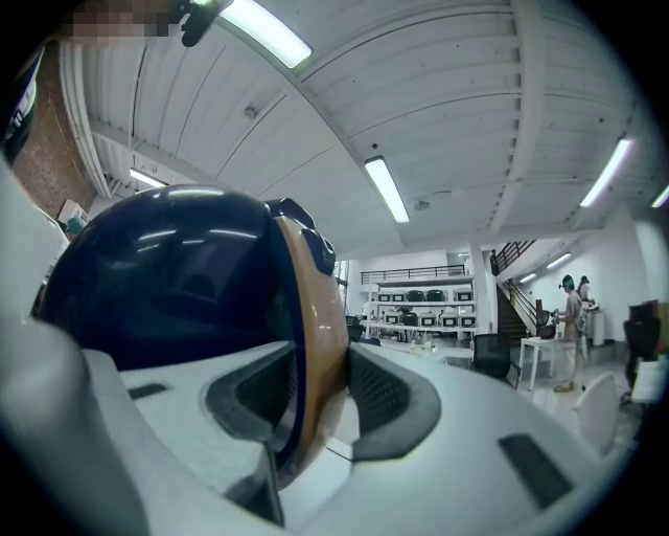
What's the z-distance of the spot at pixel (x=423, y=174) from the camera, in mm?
1652 mm
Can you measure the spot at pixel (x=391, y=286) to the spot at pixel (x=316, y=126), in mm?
2937 mm
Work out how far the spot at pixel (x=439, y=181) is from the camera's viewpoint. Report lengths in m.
1.687 m
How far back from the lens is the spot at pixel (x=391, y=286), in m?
3.098 m
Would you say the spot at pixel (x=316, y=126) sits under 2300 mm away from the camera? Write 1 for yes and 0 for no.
1
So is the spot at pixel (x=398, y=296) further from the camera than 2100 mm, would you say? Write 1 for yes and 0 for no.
1
